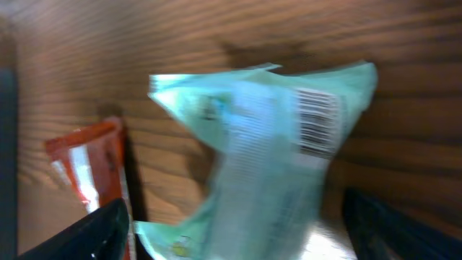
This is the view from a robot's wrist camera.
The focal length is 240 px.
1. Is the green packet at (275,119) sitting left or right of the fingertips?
right
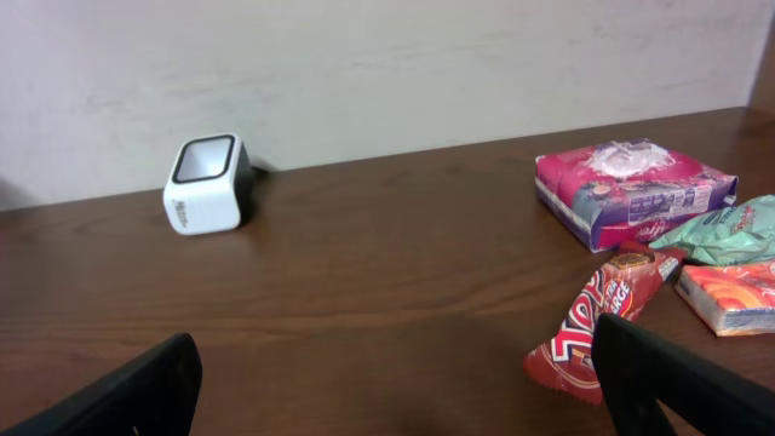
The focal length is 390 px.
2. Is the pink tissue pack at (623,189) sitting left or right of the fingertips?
right
